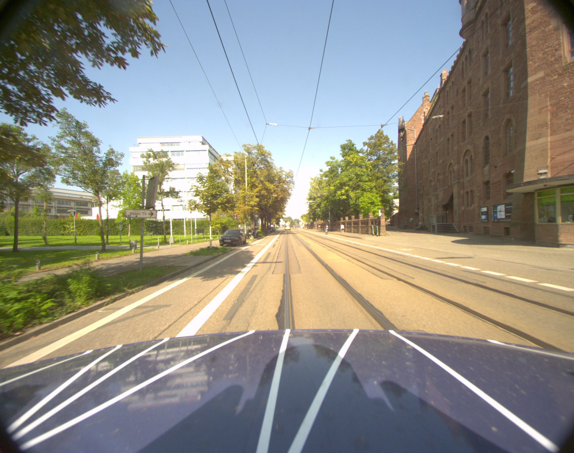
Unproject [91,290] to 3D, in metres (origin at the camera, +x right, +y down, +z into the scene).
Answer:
(-4.27, 1.33, 4.38)

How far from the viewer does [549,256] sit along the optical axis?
28.0ft

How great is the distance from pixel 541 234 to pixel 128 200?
44266 millimetres

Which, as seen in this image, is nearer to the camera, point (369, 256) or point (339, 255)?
point (369, 256)

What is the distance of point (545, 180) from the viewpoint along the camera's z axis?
9.67 metres

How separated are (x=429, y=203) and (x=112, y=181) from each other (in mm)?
45674

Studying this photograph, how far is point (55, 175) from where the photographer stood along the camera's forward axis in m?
11.4

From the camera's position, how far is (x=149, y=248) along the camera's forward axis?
54.3ft

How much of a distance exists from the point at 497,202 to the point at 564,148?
5.20 m

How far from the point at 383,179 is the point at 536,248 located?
1446 inches

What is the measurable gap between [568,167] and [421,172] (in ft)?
110

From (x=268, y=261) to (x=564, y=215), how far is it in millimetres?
16067

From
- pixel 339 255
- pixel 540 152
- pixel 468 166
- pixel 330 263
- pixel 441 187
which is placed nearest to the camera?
pixel 330 263

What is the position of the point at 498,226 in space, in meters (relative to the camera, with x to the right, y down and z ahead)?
(16.19, -0.20, 15.51)

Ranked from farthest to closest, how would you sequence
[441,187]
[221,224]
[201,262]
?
[221,224]
[441,187]
[201,262]

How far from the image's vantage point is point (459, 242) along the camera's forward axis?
49.0 ft

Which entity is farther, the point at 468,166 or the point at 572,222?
the point at 468,166

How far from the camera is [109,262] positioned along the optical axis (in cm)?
1018

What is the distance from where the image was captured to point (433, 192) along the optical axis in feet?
108

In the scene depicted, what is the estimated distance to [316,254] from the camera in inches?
451

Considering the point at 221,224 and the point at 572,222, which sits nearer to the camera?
the point at 572,222

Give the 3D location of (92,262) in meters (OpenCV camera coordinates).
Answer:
(-9.60, 1.65, 9.91)

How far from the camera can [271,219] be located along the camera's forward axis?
6353 centimetres
